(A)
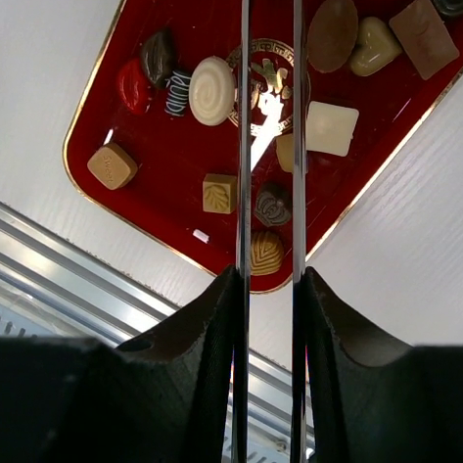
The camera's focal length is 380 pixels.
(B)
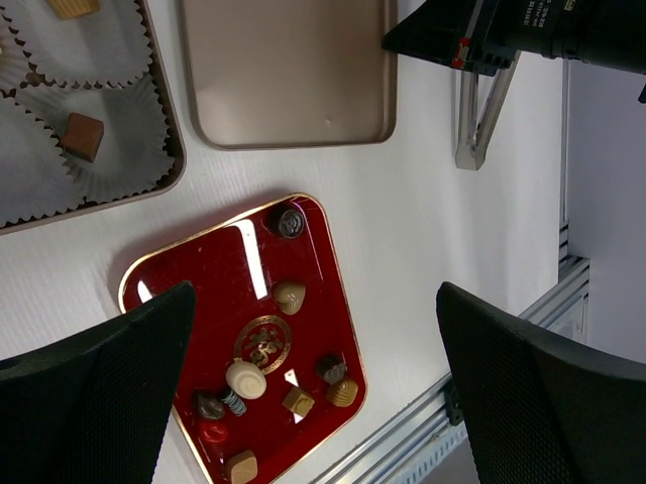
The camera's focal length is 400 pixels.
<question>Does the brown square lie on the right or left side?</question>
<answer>left</answer>
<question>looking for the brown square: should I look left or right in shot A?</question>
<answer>right</answer>
